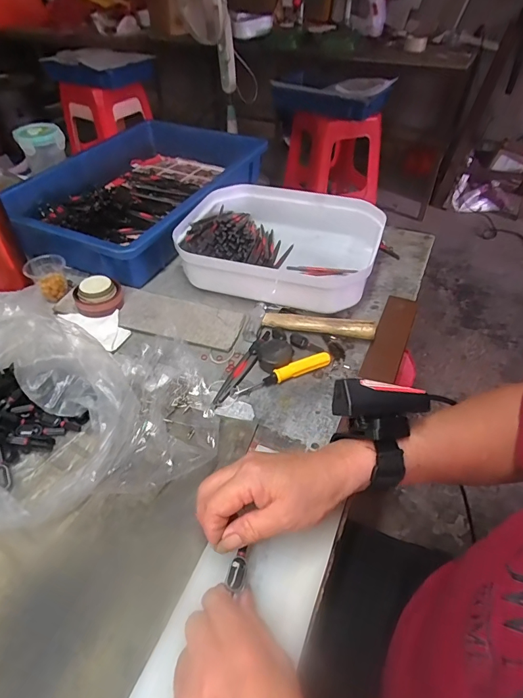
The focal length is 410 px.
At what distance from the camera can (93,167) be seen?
793 mm

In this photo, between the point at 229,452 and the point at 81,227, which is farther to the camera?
the point at 81,227

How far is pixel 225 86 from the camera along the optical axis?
2.003 meters

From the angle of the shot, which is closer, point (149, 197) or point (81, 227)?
point (81, 227)

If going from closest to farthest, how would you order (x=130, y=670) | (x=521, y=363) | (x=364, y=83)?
(x=130, y=670) < (x=521, y=363) < (x=364, y=83)

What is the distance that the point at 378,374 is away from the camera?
0.561 m

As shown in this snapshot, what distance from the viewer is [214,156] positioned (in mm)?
861

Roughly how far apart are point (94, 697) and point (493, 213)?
237.4cm

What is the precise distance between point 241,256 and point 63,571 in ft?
1.399

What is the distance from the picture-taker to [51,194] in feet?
2.261

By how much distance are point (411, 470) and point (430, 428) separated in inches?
1.45

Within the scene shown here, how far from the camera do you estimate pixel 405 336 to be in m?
0.550

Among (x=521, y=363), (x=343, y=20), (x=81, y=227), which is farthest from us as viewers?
(x=343, y=20)

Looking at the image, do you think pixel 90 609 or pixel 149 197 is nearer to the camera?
pixel 90 609

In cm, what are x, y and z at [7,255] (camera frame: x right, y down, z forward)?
(-33.5, -12.3, 54.3)

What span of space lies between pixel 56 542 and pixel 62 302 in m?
0.325

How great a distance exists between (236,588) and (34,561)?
17.3 cm

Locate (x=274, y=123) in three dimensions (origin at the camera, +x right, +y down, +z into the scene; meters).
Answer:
(0.075, -1.320, 2.414)

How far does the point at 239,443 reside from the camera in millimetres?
405

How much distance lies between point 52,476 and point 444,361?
1314mm

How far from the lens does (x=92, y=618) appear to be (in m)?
0.305

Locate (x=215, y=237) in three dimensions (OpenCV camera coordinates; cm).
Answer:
(-6.7, -16.0, 59.2)

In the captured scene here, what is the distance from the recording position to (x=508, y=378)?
1328 millimetres
